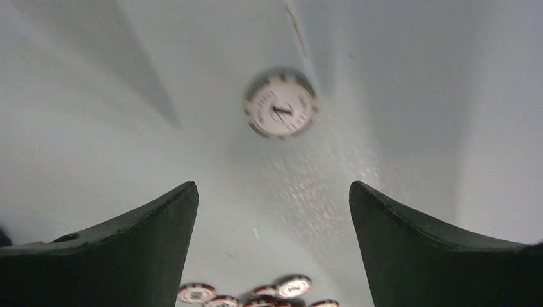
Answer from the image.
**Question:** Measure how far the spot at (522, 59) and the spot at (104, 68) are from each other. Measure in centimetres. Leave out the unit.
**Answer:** 22.2

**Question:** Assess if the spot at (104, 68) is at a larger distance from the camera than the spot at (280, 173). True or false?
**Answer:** False.

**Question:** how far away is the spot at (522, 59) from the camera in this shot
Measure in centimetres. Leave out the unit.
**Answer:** 15.3

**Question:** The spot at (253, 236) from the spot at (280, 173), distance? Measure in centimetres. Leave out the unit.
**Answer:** 7.4

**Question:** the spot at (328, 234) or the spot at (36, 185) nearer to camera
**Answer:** spot at (36, 185)

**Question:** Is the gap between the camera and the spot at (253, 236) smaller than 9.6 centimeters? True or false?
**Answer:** False.

